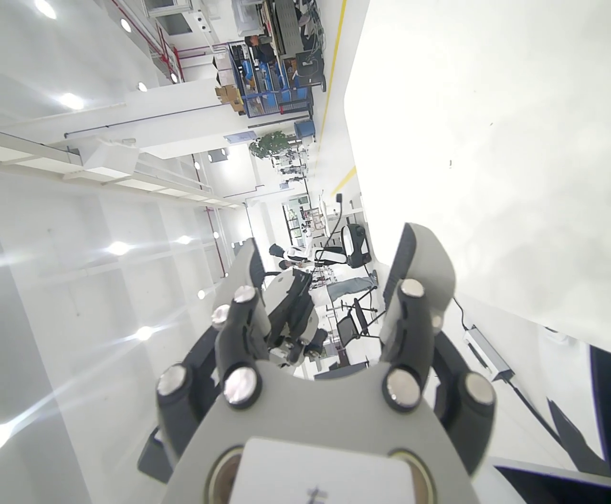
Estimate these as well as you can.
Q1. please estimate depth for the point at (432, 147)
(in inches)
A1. approx. 13.5in

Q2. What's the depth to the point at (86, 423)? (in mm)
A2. approx. 3064mm

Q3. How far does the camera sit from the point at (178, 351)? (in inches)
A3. approx. 201.1in

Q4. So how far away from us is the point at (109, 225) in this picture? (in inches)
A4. approx. 171.2in

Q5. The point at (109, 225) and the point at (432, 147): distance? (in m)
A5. approx. 6.071m

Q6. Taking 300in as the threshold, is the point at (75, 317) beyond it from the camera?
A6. no

